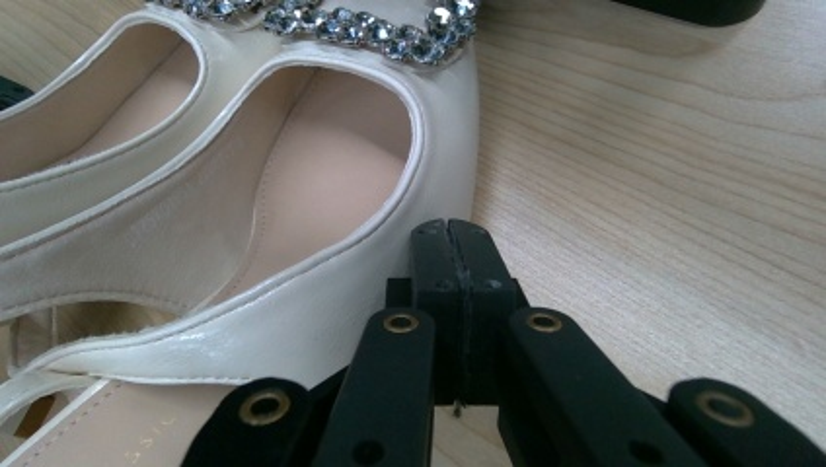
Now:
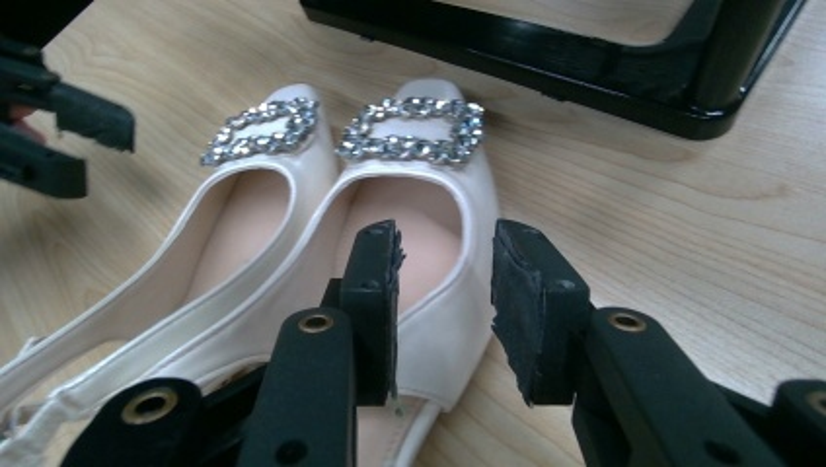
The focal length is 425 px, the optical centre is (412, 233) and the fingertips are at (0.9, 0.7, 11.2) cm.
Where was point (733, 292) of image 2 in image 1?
[762, 223]
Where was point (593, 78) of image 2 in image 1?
out of view
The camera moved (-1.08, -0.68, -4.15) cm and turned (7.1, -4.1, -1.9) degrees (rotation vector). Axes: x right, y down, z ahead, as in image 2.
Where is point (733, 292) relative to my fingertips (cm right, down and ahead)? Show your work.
Match in image 1: (762, 223)
Lens distortion: small
With the camera's turn undone = (762, 223) rotated by (-7.1, 4.1, 1.9) degrees = (818, 290)
Parallax in x = 818 - 733 = 85 px
Pixels from centre = 818 - 412 = 406 px
Depth = (focal length × move right - pixels from centre × move ahead) / parallax = (425 × (-1.08) - 406 × (-4.15)) / 85 = (-459 - (-1684.9)) / 85 = 1225.9 / 85 = 14.4 cm
Right of the camera ≈ 11.0 cm
Down from the camera ≈ 2.1 cm
Offset = (right, down, depth) - fingertips = (11.0, 2.1, 14.4) - (0.9, 0.7, 11.2) = (10.1, 1.4, 3.2) cm
If I closed now, would that point be between the fingertips? no
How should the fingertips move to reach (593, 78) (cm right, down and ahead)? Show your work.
Match in image 1: out of view, so can't triangulate
Estimated depth ≈ 18.7 cm
Right of the camera = (x - centre x) × depth / focal length = (593 - 412) × 18.7 / 425 = 8.0 cm
Down from the camera = (y - centre y) × depth / focal length = (78 - 233) × 18.7 / 425 = -6.8 cm
Offset = (right, down, depth) - fingertips = (8.0, -6.8, 18.7) - (0.9, 0.7, 11.2) = (7.1, -7.5, 7.5) cm
If I closed now, would that point be between the fingertips? no
